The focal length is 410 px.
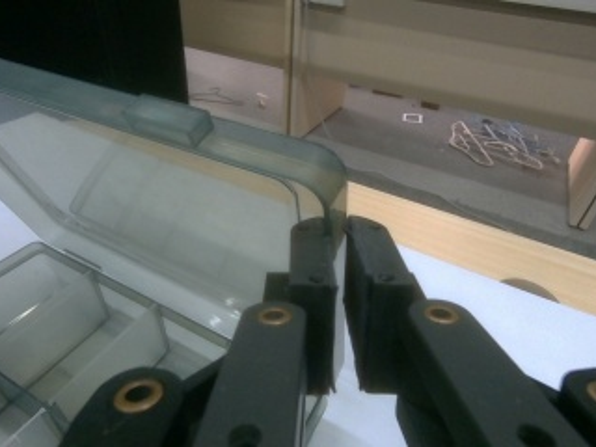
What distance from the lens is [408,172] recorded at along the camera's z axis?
1.710 m

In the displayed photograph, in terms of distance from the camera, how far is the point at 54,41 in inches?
38.36

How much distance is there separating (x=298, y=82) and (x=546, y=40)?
879 mm

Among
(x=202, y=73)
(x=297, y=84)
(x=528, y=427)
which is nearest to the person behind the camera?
(x=528, y=427)

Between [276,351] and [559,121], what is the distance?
5.187ft

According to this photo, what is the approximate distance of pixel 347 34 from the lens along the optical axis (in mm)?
1471

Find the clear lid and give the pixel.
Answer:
(136, 187)

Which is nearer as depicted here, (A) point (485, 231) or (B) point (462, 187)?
(A) point (485, 231)

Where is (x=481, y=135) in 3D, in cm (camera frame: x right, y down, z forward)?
(90.9, -43.9, 199.7)

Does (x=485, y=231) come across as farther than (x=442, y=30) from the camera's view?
No

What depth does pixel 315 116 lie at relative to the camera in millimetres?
1939

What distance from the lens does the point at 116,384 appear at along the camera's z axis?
0.056 metres

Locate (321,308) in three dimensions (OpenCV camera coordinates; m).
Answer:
(0.005, 0.016, 0.078)

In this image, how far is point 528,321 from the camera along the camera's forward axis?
265 mm

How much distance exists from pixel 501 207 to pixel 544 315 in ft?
4.652

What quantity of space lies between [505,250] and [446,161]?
155.8 centimetres

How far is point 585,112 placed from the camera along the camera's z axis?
4.196 ft

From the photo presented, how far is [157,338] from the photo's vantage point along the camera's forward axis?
0.713ft
